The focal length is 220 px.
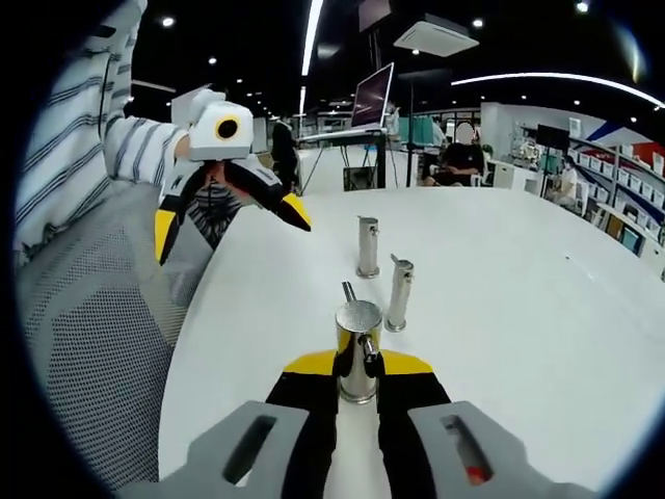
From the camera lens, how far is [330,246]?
31.7cm

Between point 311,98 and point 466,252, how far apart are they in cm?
571.3

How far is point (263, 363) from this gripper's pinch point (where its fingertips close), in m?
0.078

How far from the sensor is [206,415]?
0.101 m

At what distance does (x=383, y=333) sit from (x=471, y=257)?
0.619 feet

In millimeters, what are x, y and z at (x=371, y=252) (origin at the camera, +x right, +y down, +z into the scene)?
(27, -2, 235)

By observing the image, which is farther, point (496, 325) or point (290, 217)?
point (290, 217)

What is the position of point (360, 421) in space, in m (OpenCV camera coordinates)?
(0.009, 0.107, 0.111)

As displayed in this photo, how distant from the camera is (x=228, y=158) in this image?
0.216 meters

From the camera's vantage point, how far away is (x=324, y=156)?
190.7 centimetres

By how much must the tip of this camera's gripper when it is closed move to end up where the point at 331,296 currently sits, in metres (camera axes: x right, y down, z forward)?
(-0.019, -0.018, 0.097)

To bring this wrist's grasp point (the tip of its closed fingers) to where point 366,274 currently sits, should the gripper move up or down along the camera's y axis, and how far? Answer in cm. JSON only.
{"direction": "up", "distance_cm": 3.8}

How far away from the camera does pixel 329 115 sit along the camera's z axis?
4.803 m

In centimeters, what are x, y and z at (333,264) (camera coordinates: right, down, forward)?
(-1.7, 1.3, 27.7)

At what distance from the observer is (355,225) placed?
38.7 cm

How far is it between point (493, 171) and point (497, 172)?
0.101 m

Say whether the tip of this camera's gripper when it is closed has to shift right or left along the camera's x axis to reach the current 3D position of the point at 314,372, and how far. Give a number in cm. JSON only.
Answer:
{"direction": "left", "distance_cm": 1.8}

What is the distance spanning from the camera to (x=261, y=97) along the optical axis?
407.7 cm

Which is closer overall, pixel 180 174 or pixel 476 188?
pixel 180 174

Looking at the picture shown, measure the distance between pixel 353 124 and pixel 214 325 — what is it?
910 millimetres

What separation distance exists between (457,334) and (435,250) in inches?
6.11

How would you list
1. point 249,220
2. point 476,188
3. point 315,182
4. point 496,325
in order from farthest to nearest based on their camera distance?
point 315,182 → point 476,188 → point 249,220 → point 496,325

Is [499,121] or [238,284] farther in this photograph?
[499,121]

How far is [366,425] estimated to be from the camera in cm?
10.7

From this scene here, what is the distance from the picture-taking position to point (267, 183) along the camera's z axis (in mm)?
234

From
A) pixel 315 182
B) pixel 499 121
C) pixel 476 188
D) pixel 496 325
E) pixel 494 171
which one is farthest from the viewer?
pixel 499 121

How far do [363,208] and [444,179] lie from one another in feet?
6.934
